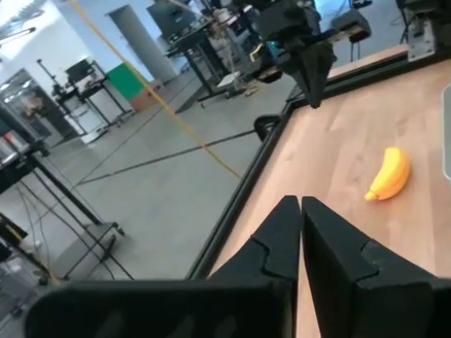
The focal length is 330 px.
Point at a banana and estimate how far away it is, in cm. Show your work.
Location: (390, 179)
Edges: (378, 172), (405, 184)
Apparent span = sqrt((405 - 378)^2 + (184 - 172)^2) = 30 px
True span: about 3.5 cm
Distance = focal length * true span / apparent span = 330 * 3.5 / 30 = 38.5 cm
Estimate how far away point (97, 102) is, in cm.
554.8
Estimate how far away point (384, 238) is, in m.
0.376
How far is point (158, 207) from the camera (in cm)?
274.3
